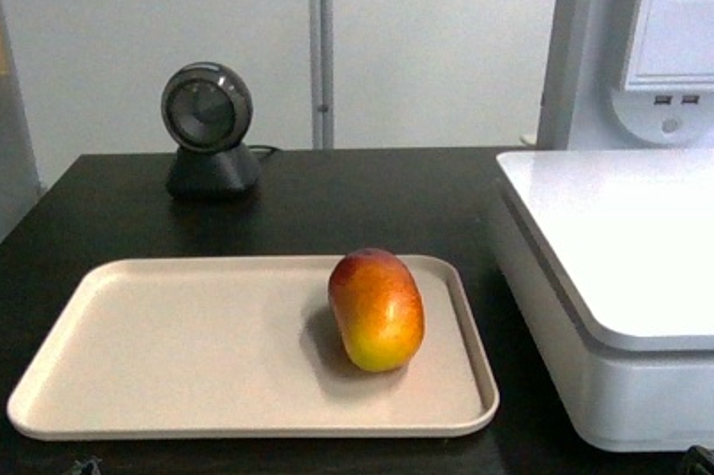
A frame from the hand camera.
Input: How far is the dark red mango beyond where the jaws currently end, along the gripper axis in centimetres? Digits only.
Output: 31.7
Input: Do I correct left or right to get aligned with the beige tray?
Output: left
Input: How far forward until the jaws are level with the beige tray in centimetres? Digits only.
Output: 33.6
